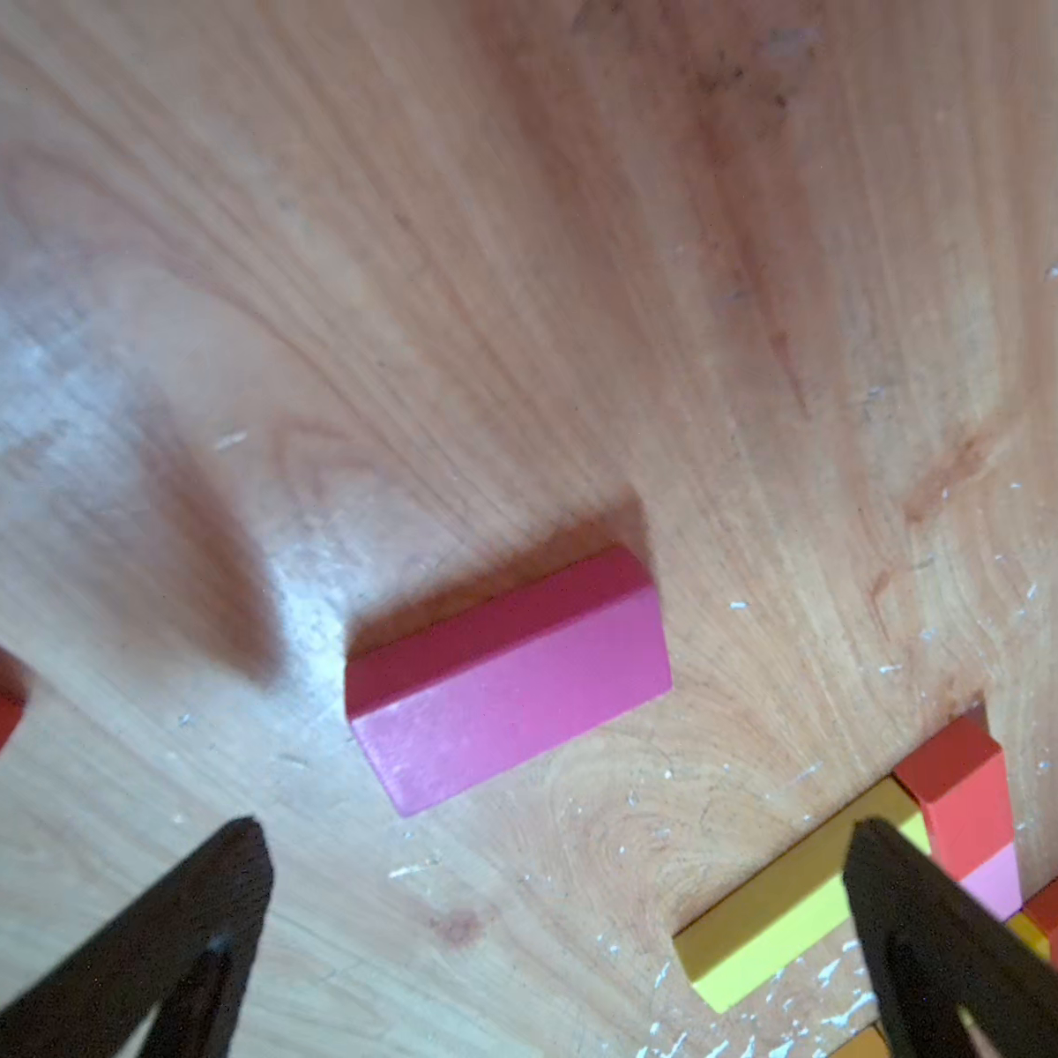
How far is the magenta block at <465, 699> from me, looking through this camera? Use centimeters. roughly 10.8 cm
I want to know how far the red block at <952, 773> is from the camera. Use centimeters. roughly 18.9 cm
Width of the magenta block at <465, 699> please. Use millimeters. roughly 31 mm
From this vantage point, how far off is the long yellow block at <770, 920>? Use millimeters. roughly 187 mm
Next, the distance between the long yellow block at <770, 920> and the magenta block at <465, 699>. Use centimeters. roughly 14.6 cm
